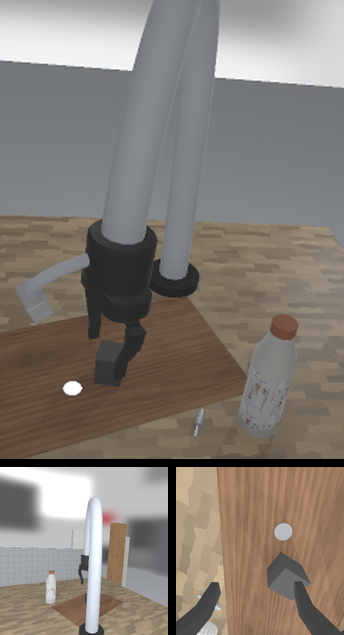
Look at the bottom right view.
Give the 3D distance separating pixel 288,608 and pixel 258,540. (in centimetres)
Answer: 14 centimetres.
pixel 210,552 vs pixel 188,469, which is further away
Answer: Pixel 210,552.
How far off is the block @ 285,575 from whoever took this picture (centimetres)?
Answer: 15 centimetres.
